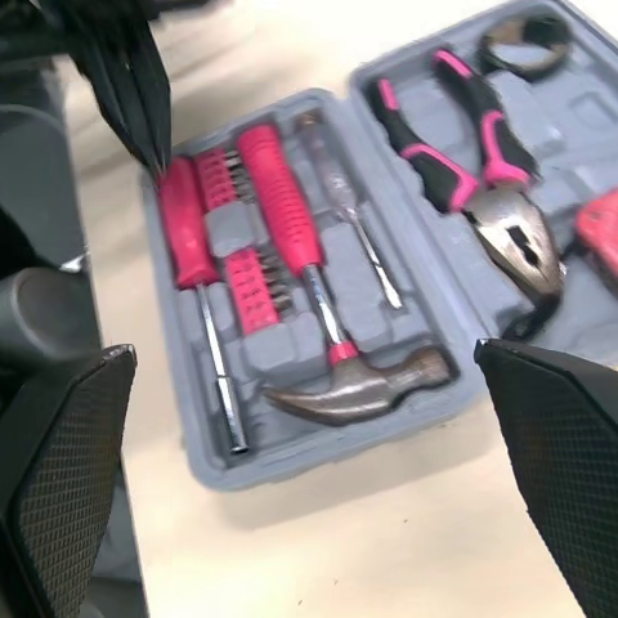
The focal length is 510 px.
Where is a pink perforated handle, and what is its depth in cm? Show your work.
Location: (287, 215)
Opposite edges: (261, 206), (300, 192)
Apparent size = sqrt((300 - 261)**2 + (206 - 192)**2) = 41 px
Actual size ~ 2.1 cm
Depth = focal length * actual size / apparent size = 510 * 2.1 / 41 = 26.1 cm
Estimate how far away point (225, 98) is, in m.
0.33
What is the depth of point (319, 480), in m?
0.21
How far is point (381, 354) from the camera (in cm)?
21.0
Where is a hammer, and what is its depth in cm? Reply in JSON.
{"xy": [362, 393], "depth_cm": 20.1}
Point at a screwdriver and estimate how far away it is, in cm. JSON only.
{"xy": [182, 206], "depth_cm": 27.2}
